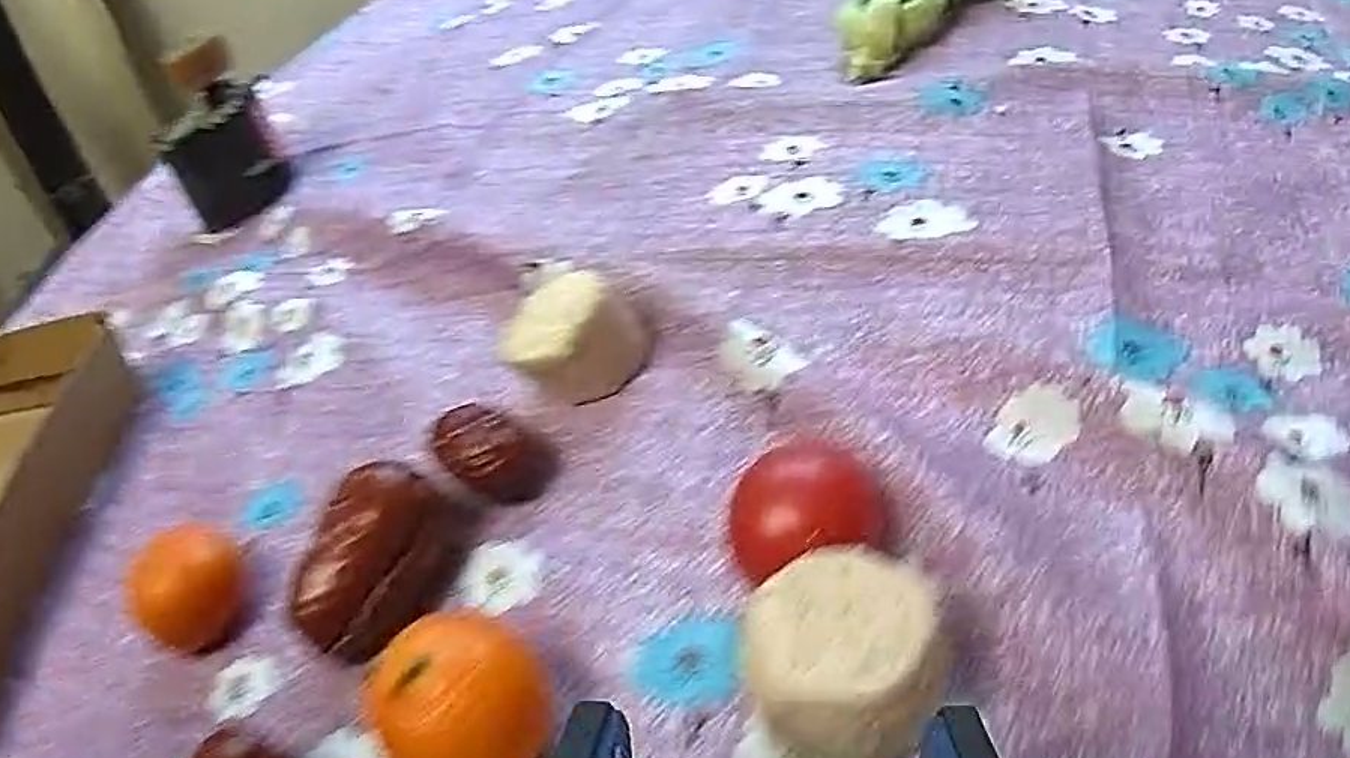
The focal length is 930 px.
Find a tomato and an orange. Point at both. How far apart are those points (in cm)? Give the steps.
Tomato: pixel (802, 497), depth ≈ 17.2 cm
Orange: pixel (460, 707), depth ≈ 15.5 cm
Offset in the image plane ≈ 7.1 cm
Depth offset = 17.2 − 15.5 = 1.7 cm
Straight-line distance = √(offset in the image plane² + depth offset²) = √(7.1² + 1.7²) = 7.3 cm
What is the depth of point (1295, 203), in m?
0.242
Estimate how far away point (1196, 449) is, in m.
0.175
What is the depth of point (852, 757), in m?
0.153
